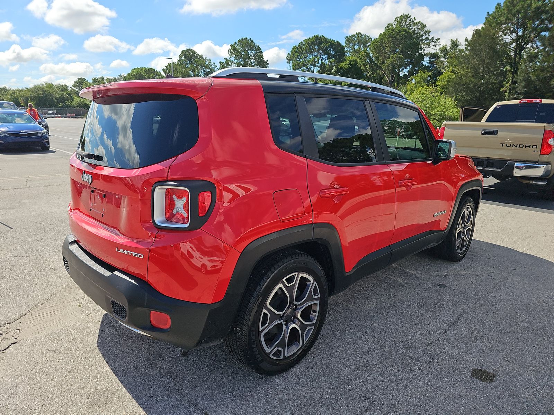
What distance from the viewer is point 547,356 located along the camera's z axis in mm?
2732

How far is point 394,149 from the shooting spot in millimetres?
3305

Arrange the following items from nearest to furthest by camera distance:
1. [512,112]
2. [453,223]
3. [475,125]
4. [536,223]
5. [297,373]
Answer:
1. [297,373]
2. [453,223]
3. [536,223]
4. [475,125]
5. [512,112]

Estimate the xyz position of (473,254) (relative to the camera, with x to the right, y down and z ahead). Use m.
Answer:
(2.45, 0.59, 4.80)

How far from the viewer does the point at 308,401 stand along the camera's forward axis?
7.39 feet

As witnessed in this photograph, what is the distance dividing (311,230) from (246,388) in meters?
1.06

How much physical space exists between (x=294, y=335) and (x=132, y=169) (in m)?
1.47

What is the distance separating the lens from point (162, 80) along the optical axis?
220 cm

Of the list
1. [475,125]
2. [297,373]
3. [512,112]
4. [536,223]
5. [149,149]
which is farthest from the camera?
[512,112]

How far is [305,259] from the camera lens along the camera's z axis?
8.04 ft

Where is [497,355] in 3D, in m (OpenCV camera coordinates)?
(1.56, 1.05, 2.73)

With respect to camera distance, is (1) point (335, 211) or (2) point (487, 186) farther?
(2) point (487, 186)

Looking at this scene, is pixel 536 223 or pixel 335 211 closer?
pixel 335 211

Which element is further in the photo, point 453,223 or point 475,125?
point 475,125

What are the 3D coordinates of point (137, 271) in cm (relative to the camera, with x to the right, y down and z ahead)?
(-76, 35, 209)

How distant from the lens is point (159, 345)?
278 cm

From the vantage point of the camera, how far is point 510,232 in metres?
5.69

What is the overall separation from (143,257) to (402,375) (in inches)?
70.4

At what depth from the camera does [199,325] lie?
2070mm

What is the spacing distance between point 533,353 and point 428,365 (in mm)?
838

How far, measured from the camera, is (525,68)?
3362 centimetres

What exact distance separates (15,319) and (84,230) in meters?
1.23

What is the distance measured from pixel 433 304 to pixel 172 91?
2851 mm
